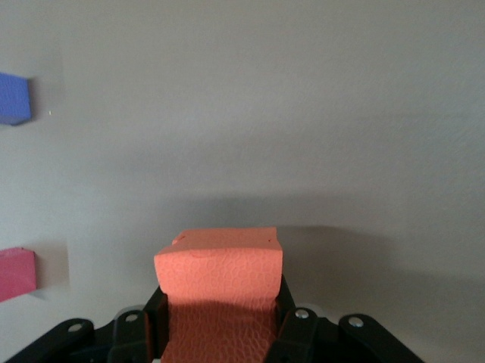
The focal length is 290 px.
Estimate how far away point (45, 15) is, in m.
0.389
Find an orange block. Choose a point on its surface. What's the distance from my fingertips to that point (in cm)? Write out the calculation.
Where the fingertips would meet: pixel (225, 289), depth ~ 16.4 cm
Orange block: pixel (220, 275), depth ~ 12.8 cm
Ahead = object depth - fingertip depth = 12.8 - 16.4 = -3.6 cm
Right of the fingertips ~ 0.0 cm
Down from the fingertips ~ -1.9 cm
Straight-line distance = sqrt(ahead**2 + right**2 + down**2) = sqrt((-3.6)**2 + 0.0**2 + (-1.9)**2) = 4.1 cm
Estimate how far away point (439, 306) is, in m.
0.191
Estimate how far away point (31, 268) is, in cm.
42.9
